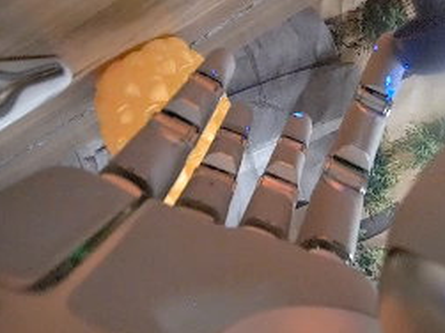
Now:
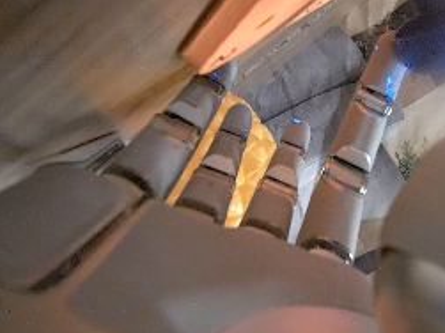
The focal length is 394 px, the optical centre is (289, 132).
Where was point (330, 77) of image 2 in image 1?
[300, 57]
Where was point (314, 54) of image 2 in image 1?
[286, 32]
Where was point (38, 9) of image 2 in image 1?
out of view
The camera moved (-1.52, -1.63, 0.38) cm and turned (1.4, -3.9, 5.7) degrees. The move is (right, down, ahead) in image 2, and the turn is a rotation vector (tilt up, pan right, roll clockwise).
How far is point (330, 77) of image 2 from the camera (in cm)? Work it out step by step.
In image 1: (300, 57)
Lens distortion: small, but non-square pixels can throw off triangulation
Depth ≈ 60.1 cm
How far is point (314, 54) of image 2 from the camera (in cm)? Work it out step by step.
In image 1: (286, 32)
Lens distortion: small, but non-square pixels can throw off triangulation
Depth ≈ 59.4 cm
